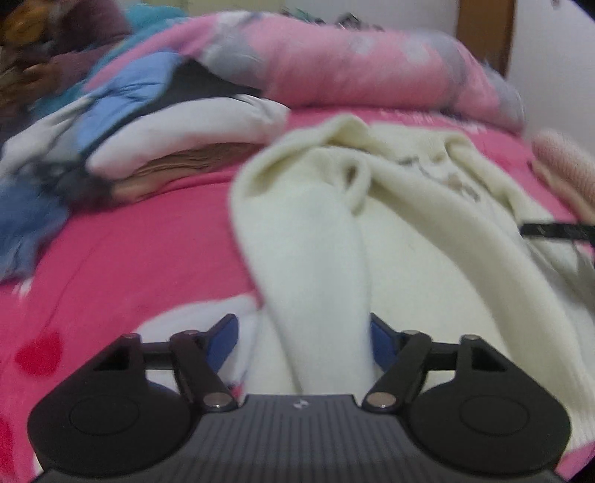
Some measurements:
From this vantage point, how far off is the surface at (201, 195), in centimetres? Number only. 28.5
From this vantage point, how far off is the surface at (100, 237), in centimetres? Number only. 22.4
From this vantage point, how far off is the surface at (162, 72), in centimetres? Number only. 31.3
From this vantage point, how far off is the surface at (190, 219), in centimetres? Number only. 25.1
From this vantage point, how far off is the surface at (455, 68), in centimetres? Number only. 58.4
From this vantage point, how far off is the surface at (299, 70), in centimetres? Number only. 47.2
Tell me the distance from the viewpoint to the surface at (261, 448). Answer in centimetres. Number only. 4.4
